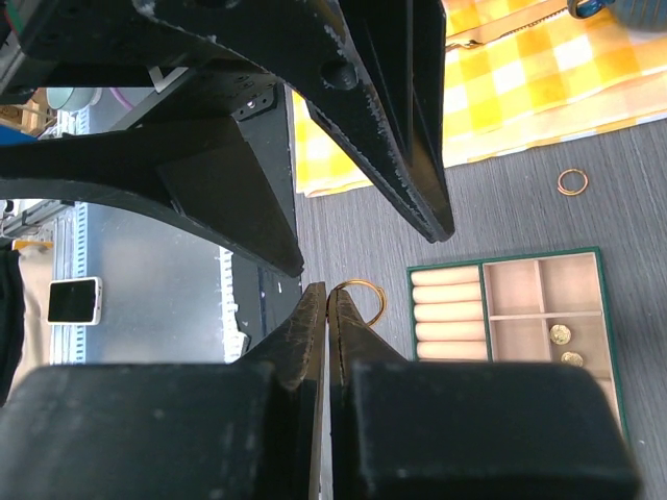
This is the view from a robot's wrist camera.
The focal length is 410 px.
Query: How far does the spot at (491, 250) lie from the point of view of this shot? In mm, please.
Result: It's 364 mm away.
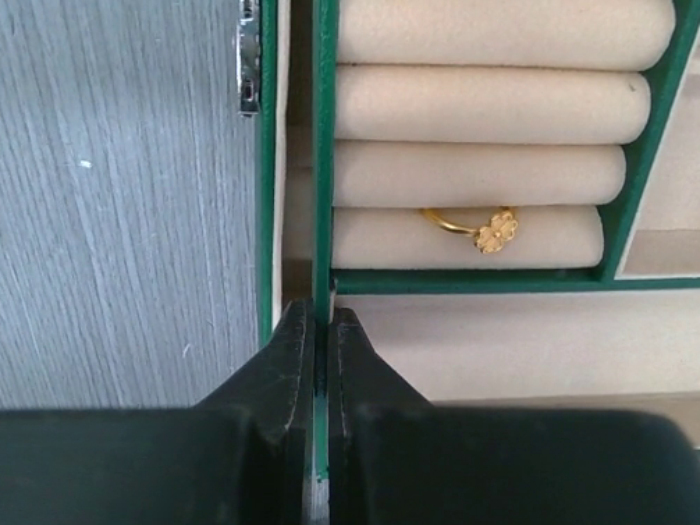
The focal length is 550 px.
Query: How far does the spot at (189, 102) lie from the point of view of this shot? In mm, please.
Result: It's 190 mm away.
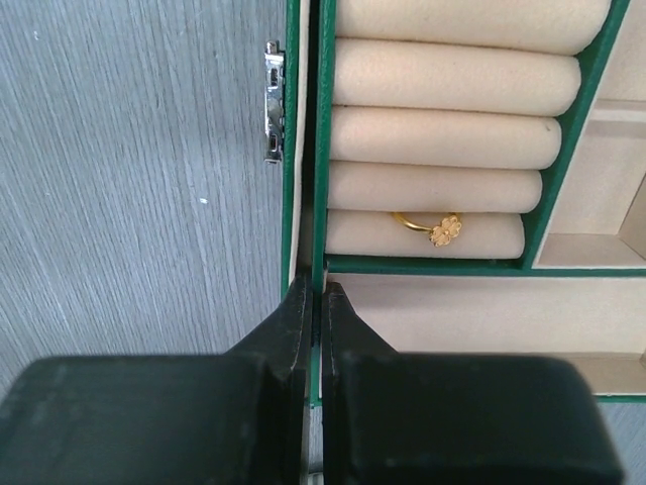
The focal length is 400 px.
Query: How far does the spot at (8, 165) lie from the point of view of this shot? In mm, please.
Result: It's 178 mm away.
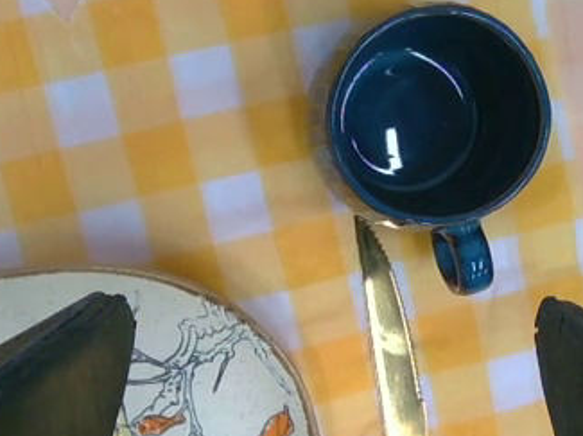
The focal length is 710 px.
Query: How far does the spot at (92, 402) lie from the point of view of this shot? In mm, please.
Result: It's 128 mm away.
